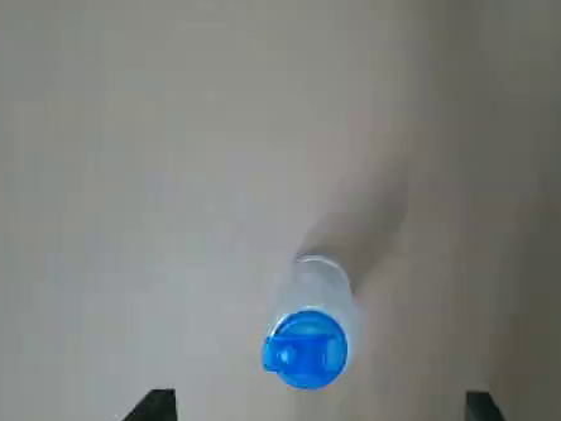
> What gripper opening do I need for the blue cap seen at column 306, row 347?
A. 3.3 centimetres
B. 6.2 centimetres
B
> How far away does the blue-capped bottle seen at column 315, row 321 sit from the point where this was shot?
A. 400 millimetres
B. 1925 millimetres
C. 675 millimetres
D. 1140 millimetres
A
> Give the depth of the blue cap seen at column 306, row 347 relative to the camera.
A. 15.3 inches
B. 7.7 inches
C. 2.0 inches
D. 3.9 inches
A
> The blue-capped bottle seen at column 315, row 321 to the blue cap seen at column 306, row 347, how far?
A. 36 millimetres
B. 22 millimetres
B
